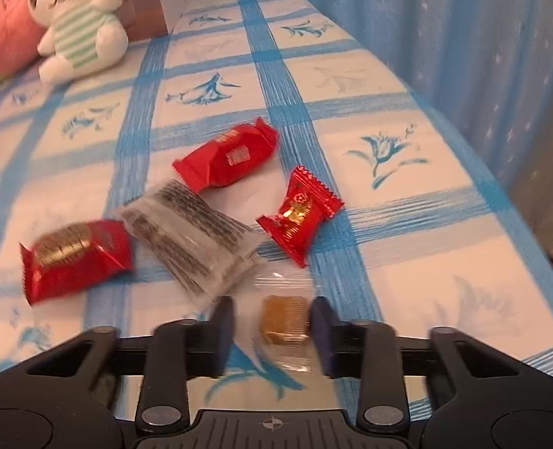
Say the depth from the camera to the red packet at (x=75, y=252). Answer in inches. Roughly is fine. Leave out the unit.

7

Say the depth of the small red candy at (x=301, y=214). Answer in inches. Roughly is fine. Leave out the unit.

8

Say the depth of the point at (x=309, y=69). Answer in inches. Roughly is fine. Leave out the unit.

13

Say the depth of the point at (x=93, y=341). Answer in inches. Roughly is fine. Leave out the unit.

3

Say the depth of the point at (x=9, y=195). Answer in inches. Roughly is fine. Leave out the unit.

10

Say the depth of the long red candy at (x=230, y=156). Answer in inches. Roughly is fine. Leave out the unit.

9

